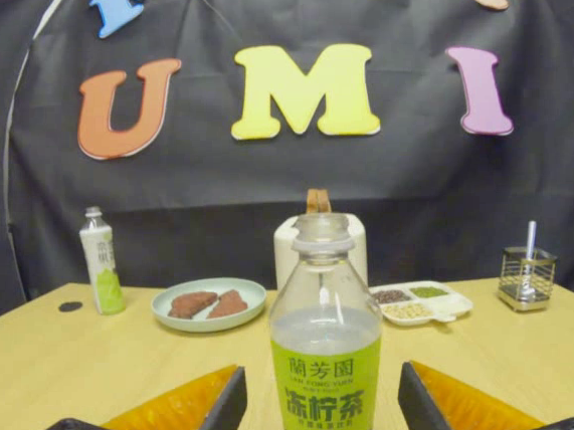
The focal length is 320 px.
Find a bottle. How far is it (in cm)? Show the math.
Location: (325, 314)
Edge pixels: (271, 347), (379, 347)
Span in the image = 379 - 271 = 108 px
Physical span ≈ 5.5 cm
Distance = focal length · physical span / span in the image = 320 · 5.5 / 108 = 16.3 cm
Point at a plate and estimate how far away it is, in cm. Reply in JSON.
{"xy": [218, 284], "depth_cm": 60.5}
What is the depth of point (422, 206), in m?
0.72
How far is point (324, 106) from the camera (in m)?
0.69
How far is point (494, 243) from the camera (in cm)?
74.7
